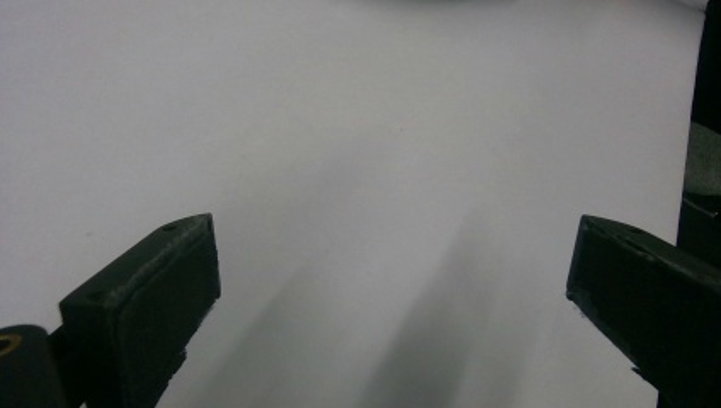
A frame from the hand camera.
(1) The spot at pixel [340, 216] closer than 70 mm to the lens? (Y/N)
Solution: N
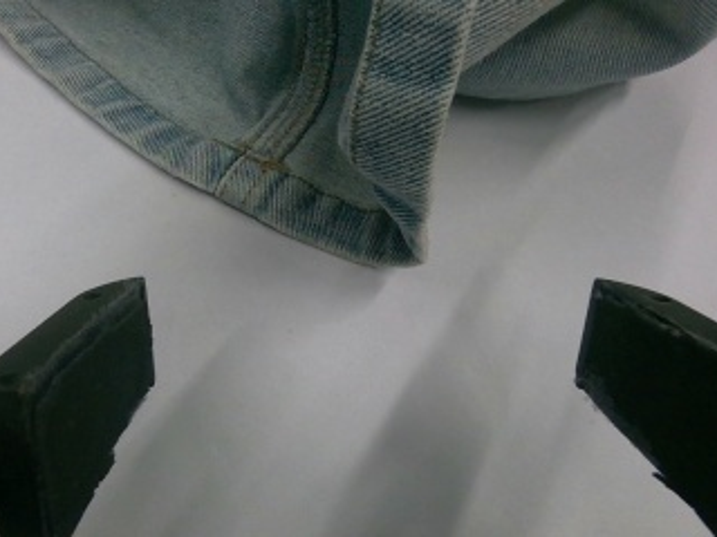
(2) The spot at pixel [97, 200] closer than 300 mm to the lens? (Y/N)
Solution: Y
